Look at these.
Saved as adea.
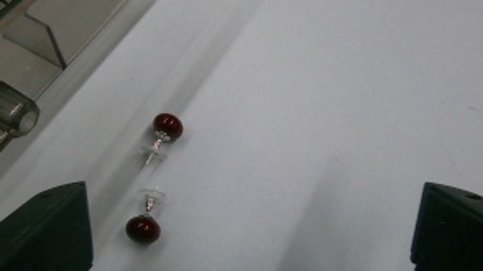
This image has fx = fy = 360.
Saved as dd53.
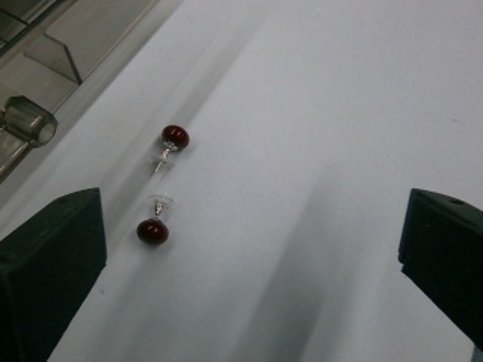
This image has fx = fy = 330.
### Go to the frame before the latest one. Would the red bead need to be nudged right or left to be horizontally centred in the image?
right

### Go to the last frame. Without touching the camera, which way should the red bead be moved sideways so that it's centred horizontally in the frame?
right

